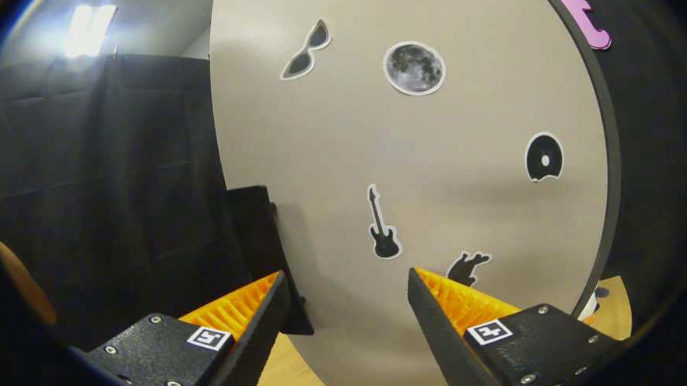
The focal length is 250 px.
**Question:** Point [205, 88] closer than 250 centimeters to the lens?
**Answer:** yes

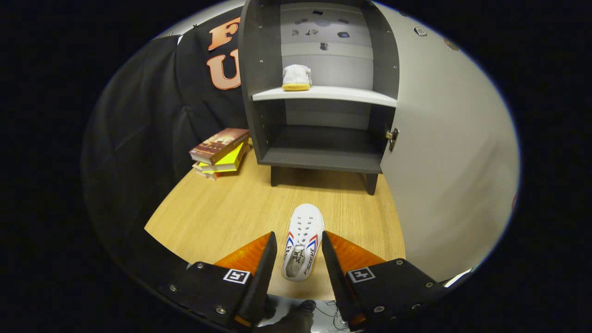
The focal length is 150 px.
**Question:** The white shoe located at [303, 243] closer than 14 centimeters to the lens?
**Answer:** no

